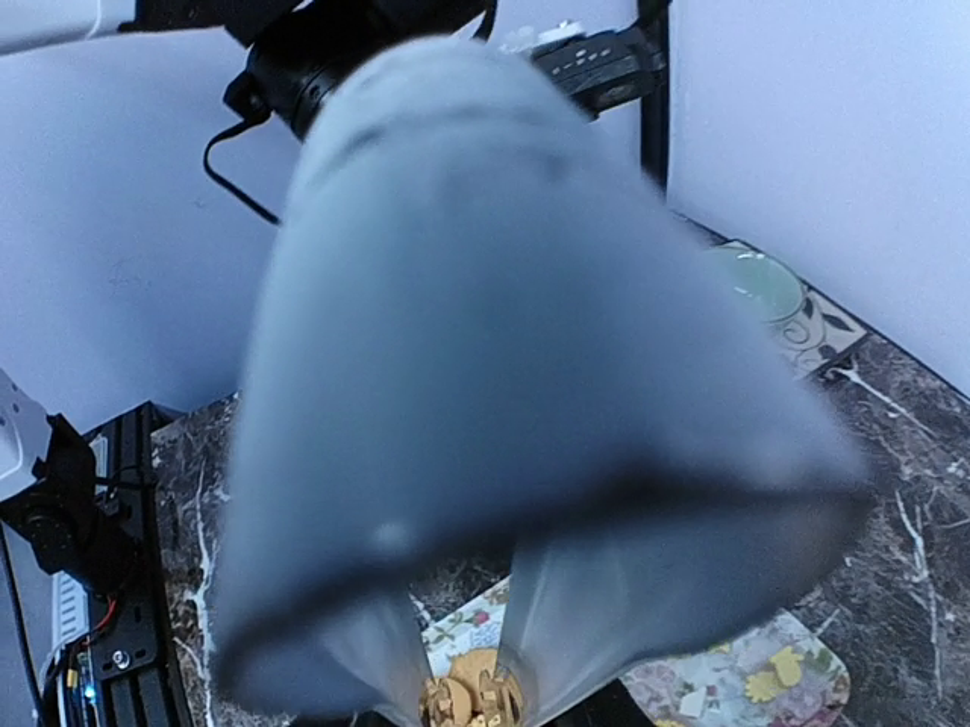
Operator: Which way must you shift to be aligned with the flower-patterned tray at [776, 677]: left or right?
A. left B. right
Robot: B
